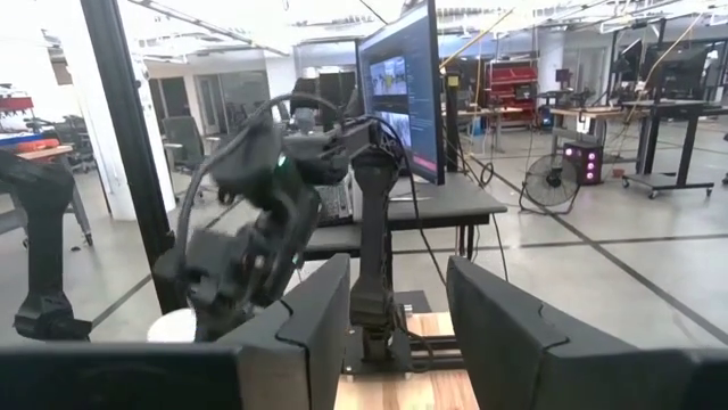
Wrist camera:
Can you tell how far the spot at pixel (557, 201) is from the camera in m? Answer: Approx. 3.92 m.
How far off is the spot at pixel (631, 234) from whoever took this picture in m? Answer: Approx. 3.25 m.
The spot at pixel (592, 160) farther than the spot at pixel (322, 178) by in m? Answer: Approx. 4.23 m.
